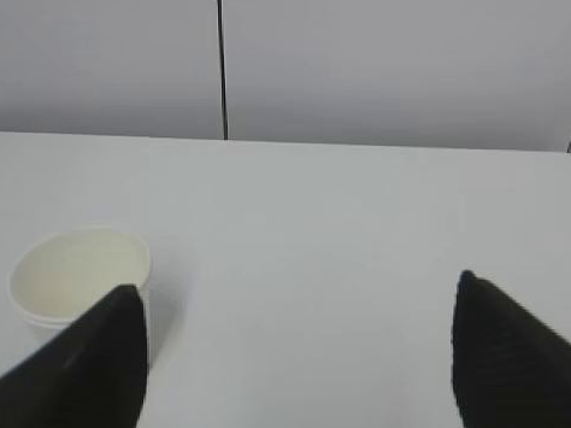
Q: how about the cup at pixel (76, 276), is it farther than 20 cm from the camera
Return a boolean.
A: true
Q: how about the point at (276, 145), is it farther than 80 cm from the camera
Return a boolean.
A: false
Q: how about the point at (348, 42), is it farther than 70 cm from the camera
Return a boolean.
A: false
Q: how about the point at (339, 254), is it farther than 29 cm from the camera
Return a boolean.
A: true
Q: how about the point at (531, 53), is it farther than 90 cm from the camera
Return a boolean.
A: false
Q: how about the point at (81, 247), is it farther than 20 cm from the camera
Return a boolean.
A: true
